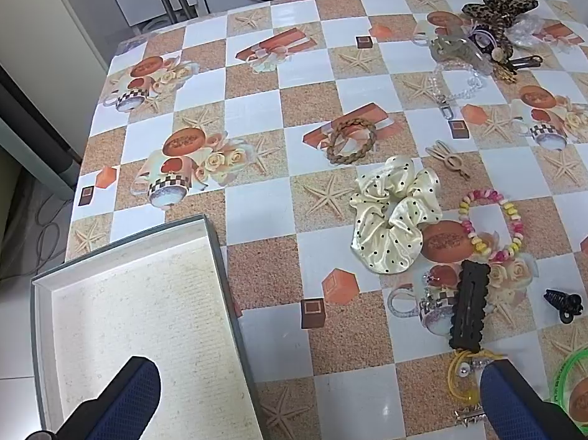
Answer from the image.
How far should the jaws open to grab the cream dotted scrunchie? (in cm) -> roughly 7.2 centimeters
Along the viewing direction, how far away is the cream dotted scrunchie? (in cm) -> roughly 32.4 centimeters
